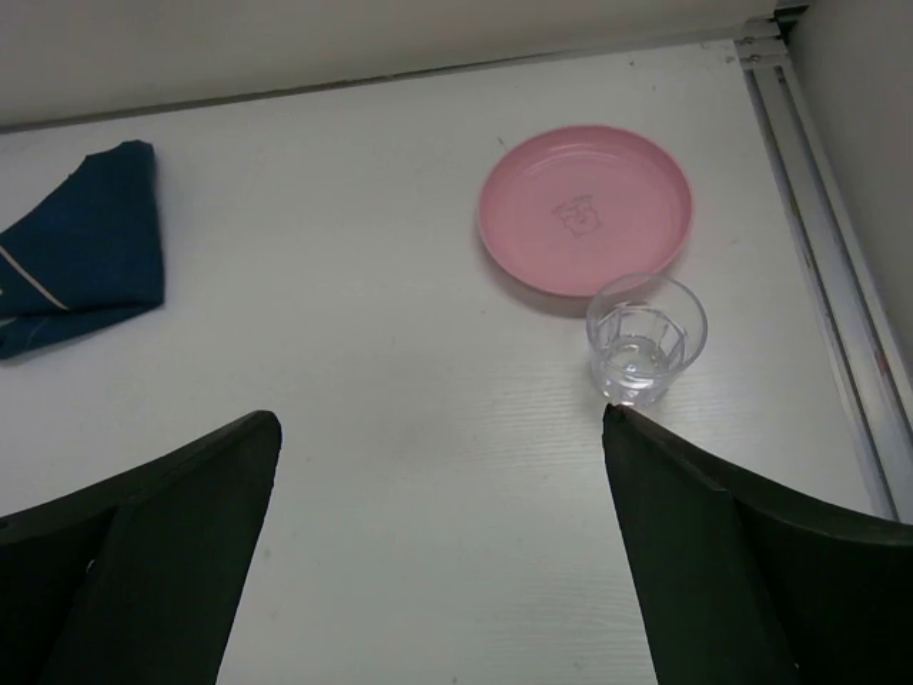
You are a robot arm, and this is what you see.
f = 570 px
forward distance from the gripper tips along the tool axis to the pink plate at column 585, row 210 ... 37.0 cm
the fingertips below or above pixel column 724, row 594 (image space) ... Above
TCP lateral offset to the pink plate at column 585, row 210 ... Right 12.9 cm
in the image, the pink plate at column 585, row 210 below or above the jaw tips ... Above
